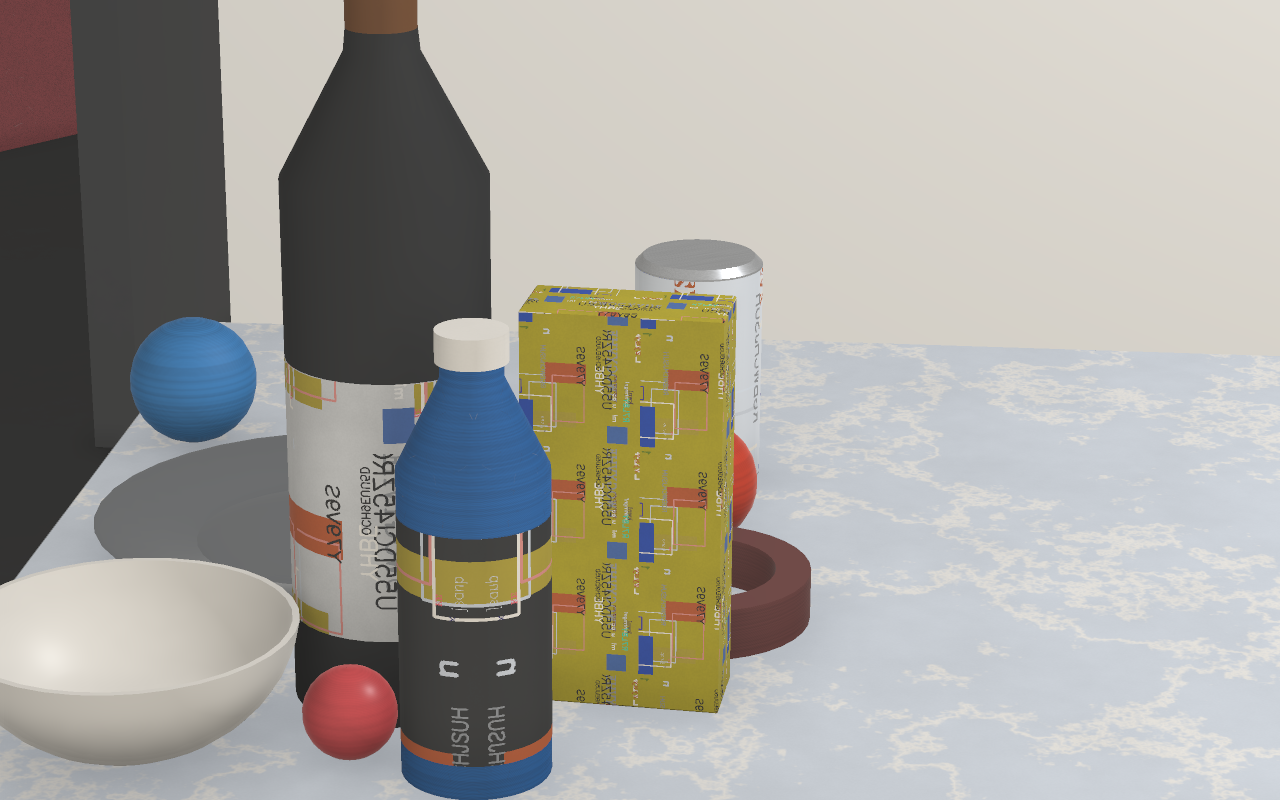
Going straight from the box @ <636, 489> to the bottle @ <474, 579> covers 0.4 feet.
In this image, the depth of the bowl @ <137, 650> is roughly 4.2 feet.
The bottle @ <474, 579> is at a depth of 3.8 feet.
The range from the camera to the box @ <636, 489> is 4.1 feet.
